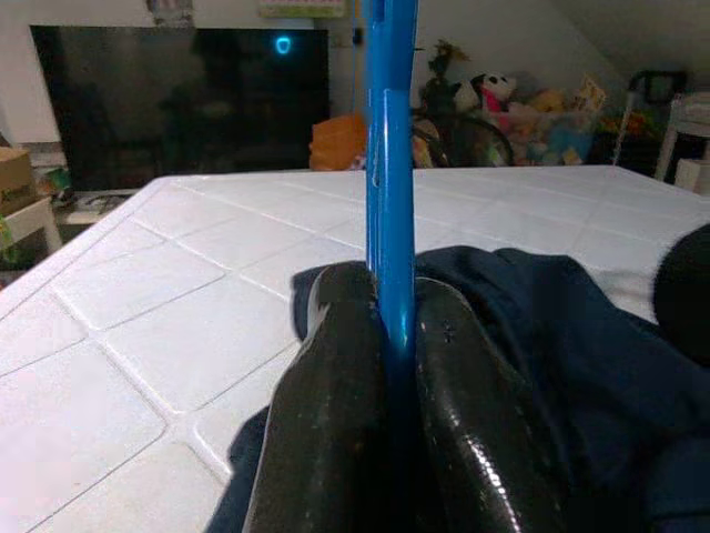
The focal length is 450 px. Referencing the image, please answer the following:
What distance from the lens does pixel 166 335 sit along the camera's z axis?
1.041 ft

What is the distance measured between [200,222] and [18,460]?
1.201ft

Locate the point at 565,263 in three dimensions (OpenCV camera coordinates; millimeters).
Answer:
(83, -1, 184)

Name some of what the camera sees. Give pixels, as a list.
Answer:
- blue hanger (391, 167)

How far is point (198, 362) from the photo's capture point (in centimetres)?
28.8

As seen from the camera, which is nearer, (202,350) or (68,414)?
(68,414)

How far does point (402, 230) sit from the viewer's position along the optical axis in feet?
0.267

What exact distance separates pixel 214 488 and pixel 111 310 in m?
0.205

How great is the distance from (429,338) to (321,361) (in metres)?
0.018

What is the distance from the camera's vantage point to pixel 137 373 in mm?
277

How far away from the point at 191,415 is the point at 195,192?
496 millimetres

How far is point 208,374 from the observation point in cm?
27.5

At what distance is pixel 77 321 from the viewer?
332 millimetres

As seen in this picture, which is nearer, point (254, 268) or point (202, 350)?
point (202, 350)

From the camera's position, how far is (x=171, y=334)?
12.50 inches

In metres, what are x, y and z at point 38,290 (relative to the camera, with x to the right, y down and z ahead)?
(-0.268, 0.020, 0.374)

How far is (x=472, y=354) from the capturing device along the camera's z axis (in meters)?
0.066

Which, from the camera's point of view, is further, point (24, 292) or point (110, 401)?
point (24, 292)
